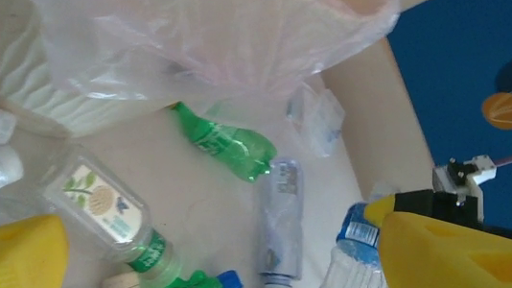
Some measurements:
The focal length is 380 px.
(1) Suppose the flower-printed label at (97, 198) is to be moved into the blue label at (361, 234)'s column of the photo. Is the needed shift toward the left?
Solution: no
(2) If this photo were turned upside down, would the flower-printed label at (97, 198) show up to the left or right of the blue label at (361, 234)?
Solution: right
